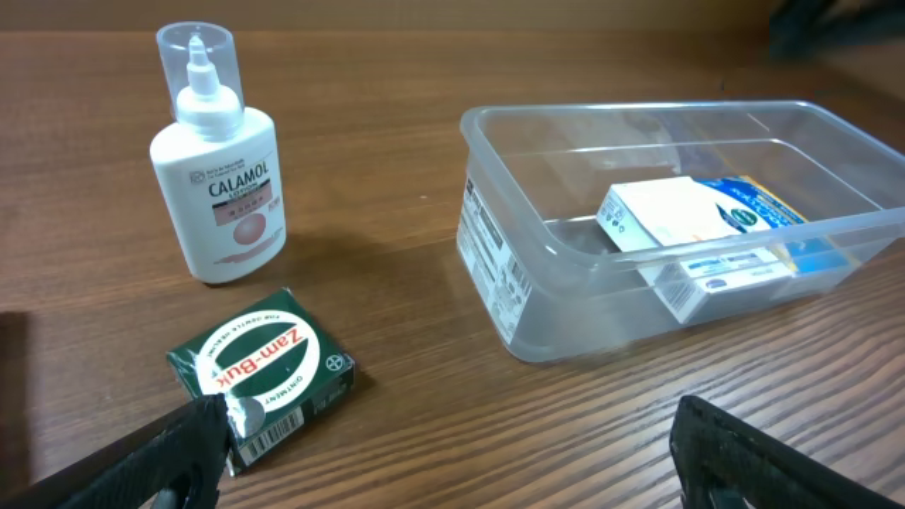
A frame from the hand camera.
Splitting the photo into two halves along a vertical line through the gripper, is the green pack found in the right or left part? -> left
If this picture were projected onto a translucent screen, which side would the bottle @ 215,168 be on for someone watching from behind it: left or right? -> right
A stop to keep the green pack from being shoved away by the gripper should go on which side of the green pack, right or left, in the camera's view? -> left
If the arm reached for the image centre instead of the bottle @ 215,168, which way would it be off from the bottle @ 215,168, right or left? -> right
